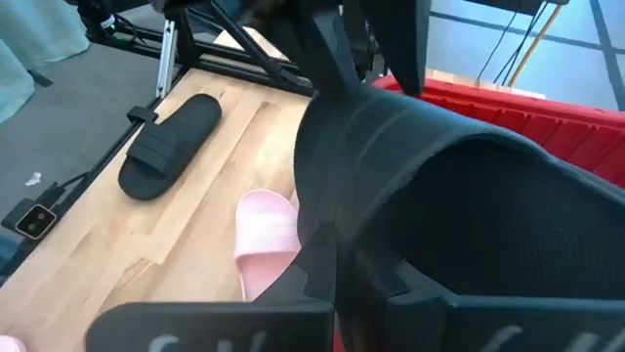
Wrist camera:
Input: After turning the printed photo 360 degrees, which side of the pink slide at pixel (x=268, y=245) is the dark thong flip-flop on, right or left?
Output: left
Input: If the aim is to nudge the dark thong flip-flop so it ends up nearer the pink slide, should the gripper contact the dark thong flip-flop on its left or right side from the camera's perspective?
Output: left
Input: If a gradient fades the image to black at its bottom edge, which of the dark thong flip-flop or the pink slide would be dimmed more?
Output: the pink slide
